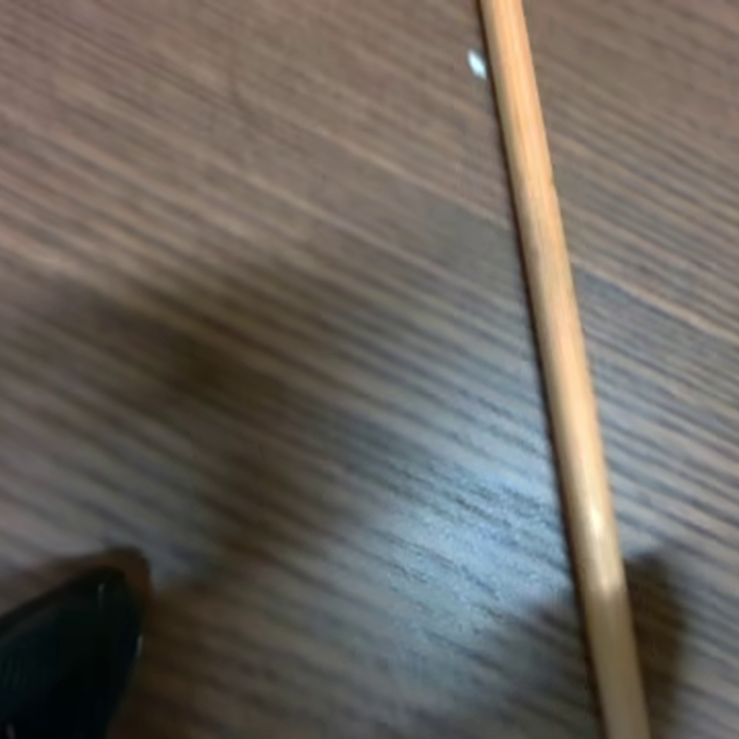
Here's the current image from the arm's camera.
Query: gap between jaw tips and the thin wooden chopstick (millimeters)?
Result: 39 mm
